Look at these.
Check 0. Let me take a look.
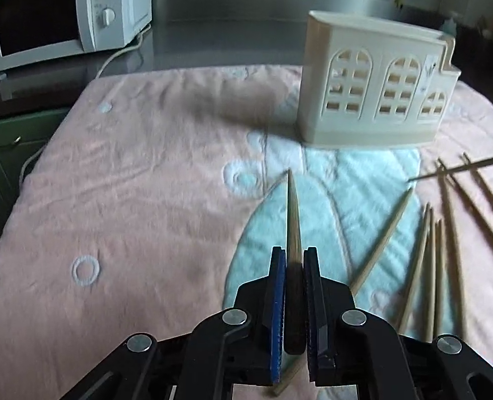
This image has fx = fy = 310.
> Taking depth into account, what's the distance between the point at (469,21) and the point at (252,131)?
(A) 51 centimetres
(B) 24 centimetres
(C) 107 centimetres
(C)
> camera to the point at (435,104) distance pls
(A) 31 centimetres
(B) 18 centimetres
(A)
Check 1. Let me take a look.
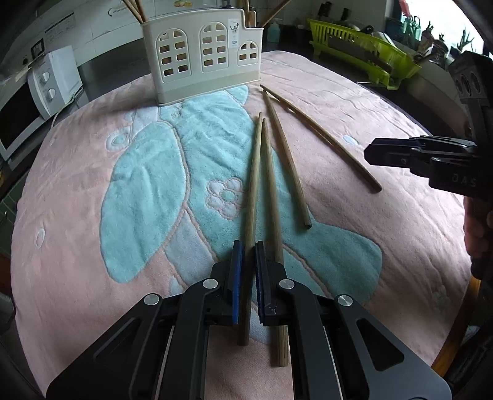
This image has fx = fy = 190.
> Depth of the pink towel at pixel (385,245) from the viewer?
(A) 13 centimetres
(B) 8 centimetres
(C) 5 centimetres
(A)
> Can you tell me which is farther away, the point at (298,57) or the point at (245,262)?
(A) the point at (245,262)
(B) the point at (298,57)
(B)
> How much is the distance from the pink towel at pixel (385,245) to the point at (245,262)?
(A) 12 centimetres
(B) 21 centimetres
(A)
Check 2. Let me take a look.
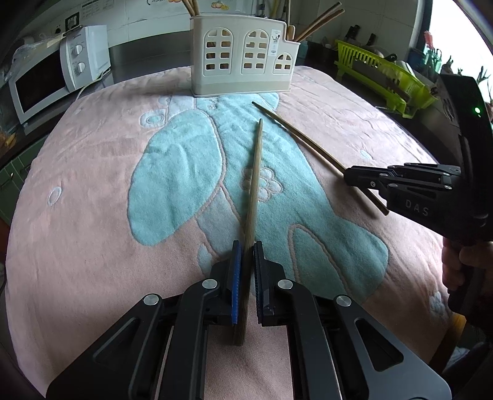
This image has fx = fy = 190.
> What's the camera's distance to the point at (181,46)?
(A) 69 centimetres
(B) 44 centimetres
(A)
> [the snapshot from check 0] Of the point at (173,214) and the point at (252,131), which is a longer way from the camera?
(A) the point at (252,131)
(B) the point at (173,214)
(A)
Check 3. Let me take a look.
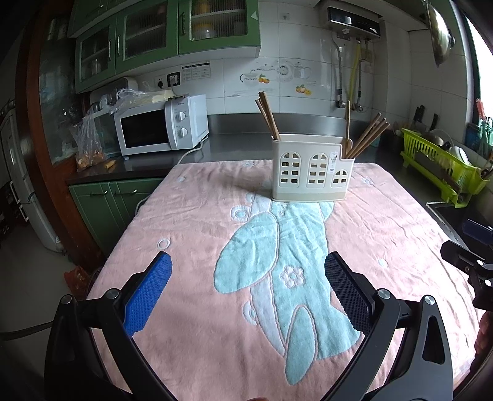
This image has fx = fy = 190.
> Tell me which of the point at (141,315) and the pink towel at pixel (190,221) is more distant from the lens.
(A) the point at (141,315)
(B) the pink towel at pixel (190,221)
(B)
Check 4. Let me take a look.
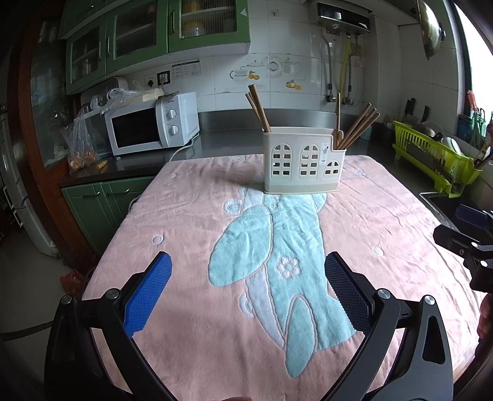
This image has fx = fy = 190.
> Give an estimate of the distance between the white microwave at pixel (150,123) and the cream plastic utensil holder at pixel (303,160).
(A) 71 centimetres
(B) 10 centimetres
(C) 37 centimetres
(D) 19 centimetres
(A)
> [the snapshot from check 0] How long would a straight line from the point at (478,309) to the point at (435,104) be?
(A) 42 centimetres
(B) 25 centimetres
(B)
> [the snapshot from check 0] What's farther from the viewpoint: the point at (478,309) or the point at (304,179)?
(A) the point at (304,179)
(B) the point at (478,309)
(A)
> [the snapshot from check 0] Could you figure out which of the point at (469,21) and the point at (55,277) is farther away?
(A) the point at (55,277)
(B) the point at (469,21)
(B)
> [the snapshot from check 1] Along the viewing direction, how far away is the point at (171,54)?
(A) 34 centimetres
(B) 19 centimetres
(B)
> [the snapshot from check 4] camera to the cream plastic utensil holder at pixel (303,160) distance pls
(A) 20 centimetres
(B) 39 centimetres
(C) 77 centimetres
(B)
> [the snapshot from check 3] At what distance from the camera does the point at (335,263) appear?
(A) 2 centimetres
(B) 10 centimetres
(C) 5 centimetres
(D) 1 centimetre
(B)
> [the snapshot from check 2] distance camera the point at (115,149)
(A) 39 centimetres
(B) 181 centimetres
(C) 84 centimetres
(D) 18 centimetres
(D)
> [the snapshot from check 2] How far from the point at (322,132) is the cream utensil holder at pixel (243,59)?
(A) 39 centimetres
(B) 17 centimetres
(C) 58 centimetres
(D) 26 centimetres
(B)
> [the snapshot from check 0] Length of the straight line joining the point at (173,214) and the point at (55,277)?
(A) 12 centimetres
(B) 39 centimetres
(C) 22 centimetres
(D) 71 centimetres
(A)
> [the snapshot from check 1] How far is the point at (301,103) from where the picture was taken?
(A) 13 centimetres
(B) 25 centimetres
(B)
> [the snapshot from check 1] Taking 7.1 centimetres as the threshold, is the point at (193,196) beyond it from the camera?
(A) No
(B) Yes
(B)
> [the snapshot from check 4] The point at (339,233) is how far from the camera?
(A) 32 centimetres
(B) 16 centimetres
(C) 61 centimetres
(A)
